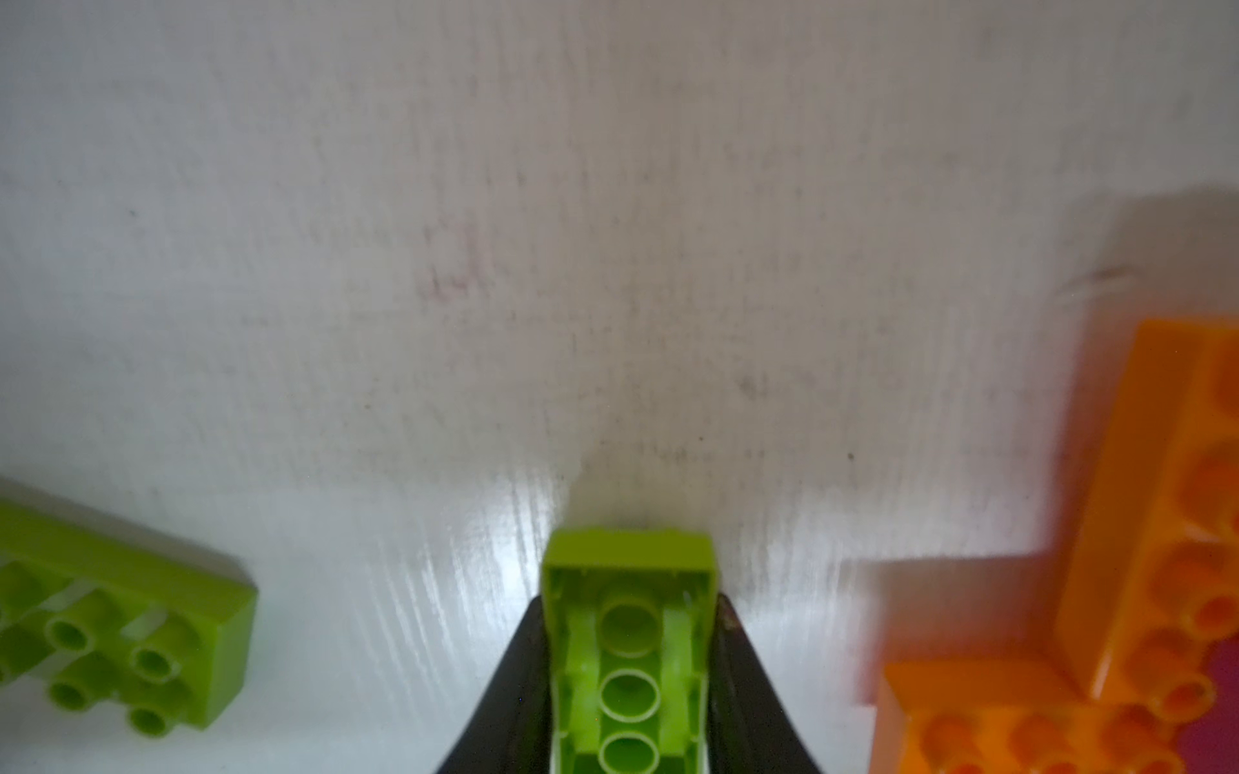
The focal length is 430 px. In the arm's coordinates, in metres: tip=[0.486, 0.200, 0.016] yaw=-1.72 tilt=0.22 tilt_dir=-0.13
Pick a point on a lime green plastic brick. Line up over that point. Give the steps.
Lime green plastic brick: at (627, 671)
Where the gripper would land: (633, 625)
Error right in the image ≈ -0.001 m
Error up in the image ≈ 0.001 m
Image right, in the arm's axes = (cos(yaw), sin(yaw)) = (cos(-1.72), sin(-1.72)) = (-0.149, -0.989)
Image up, in the arm's axes = (-sin(yaw), cos(yaw)) = (0.989, -0.149)
Move = error right * image right + error up * image up = -0.001 * (-0.149, -0.989) + 0.001 * (0.989, -0.149) = (0.001, 0.001) m
Target = tip + move = (0.486, 0.200) + (0.001, 0.001) = (0.487, 0.201) m
Length of the move = sqrt(0.001^2 + 0.001^2) = 0.001 m
Lined up before the move (within 0.02 m)? 0.001 < 0.02, so yes
